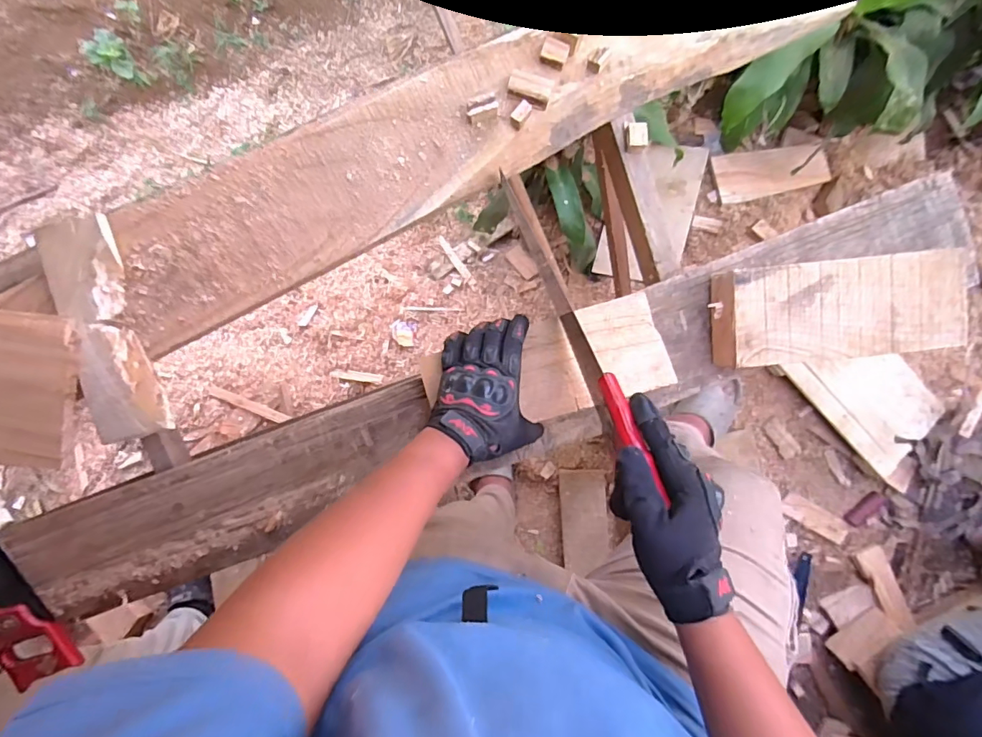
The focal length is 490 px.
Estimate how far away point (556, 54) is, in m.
0.638
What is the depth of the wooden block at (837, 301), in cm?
60.7
